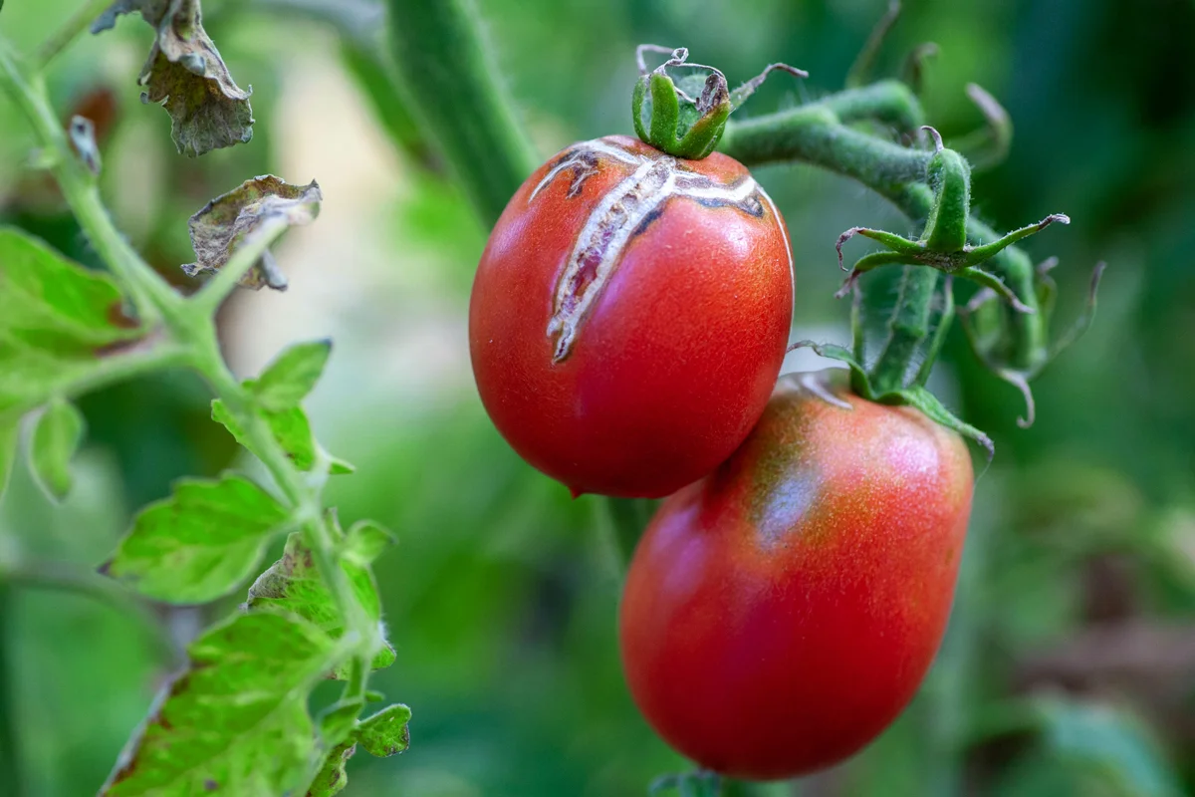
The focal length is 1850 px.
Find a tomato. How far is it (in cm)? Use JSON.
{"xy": [799, 583], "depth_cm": 30.6}
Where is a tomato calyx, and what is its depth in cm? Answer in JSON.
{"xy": [901, 391], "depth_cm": 31.8}
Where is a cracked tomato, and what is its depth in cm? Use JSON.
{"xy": [629, 316], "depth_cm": 27.6}
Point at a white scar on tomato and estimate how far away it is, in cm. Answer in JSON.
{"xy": [627, 222], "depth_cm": 27.9}
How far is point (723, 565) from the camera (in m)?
0.310
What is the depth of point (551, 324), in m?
0.279
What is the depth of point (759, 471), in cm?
31.2
